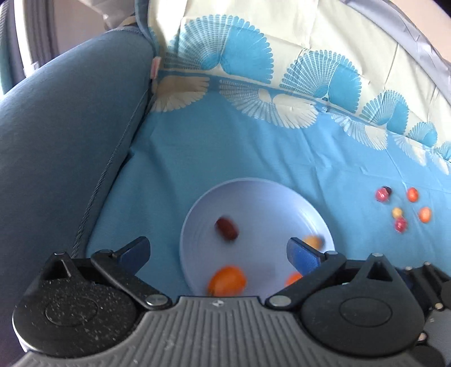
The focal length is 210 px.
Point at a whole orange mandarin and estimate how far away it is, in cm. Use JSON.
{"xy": [227, 281], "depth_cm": 19.8}
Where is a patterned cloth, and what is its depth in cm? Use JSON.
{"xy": [282, 71], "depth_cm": 45.8}
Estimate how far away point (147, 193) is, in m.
0.28
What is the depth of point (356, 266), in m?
0.08
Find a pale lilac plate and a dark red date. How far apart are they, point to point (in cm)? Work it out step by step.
Pale lilac plate: at (254, 198), depth ≈ 29.1 cm
Dark red date: at (226, 229), depth ≈ 25.5 cm
Offset in the image plane ≈ 5.4 cm
Depth offset = 29.1 − 25.5 = 3.6 cm
Distance = √(offset in the image plane² + depth offset²) = √(5.4² + 3.6²) = 6.5 cm
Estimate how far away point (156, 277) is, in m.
0.21
